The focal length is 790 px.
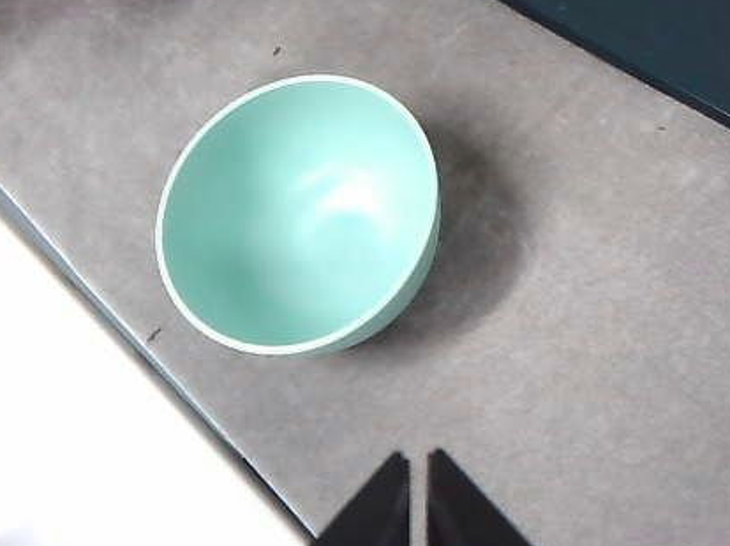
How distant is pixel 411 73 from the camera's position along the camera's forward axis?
0.391 m

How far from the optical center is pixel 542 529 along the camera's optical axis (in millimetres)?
299

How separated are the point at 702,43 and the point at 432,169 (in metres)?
0.141

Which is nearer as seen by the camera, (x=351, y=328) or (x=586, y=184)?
(x=351, y=328)

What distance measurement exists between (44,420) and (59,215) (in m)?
0.109

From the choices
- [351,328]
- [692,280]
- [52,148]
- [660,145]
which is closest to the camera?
[351,328]

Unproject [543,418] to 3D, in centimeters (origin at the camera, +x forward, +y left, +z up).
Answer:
(31.3, -7.2, -5.8)

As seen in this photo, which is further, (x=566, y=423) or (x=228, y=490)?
(x=228, y=490)

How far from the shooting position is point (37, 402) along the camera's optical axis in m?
0.393

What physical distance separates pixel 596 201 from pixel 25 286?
0.943 feet

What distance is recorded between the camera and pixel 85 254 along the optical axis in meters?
0.416

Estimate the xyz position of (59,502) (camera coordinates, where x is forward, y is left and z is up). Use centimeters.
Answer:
(37.0, 13.8, -10.5)

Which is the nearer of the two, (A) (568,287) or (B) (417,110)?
(A) (568,287)

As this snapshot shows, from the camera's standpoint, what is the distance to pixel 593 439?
304 mm

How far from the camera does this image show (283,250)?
1.218 feet

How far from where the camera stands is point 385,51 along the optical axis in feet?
1.313

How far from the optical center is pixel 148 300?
0.395 meters

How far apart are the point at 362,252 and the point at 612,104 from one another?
13.0 centimetres

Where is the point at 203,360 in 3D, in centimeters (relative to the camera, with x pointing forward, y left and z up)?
(37.5, 7.5, -4.1)

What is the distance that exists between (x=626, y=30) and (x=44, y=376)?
1.044 feet

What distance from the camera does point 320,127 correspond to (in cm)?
35.8

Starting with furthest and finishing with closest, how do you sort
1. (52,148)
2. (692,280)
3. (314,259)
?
(52,148) > (314,259) > (692,280)

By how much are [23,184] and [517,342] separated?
0.284 meters
